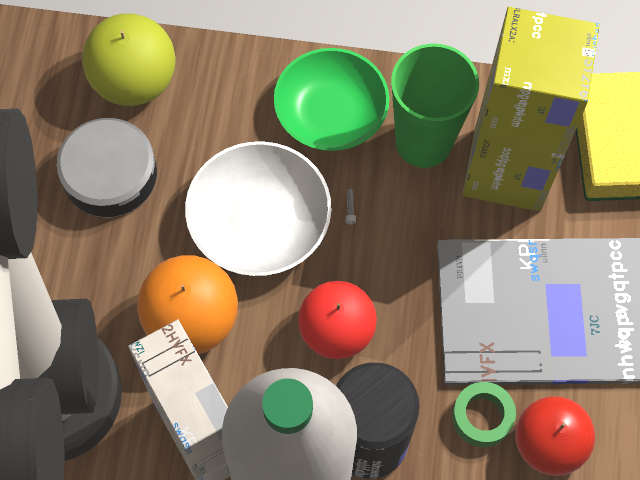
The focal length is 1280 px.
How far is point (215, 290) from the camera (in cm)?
103.9
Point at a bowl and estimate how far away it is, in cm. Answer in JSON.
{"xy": [258, 208], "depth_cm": 113.9}
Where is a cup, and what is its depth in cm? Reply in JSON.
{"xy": [433, 95], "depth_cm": 113.9}
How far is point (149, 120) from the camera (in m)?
1.175
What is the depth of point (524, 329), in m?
1.092
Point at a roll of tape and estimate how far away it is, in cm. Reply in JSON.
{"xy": [491, 395], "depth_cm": 106.5}
